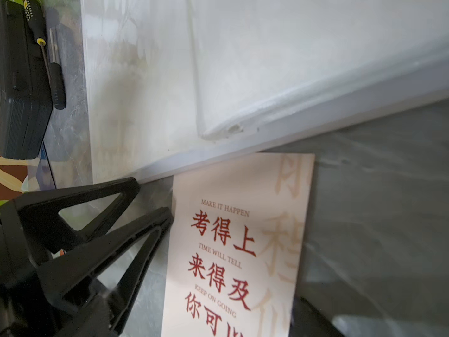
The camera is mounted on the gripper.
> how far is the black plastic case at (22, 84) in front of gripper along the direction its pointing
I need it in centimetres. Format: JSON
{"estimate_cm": 32.8}
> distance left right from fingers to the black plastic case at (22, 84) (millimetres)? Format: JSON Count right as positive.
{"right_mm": -298}
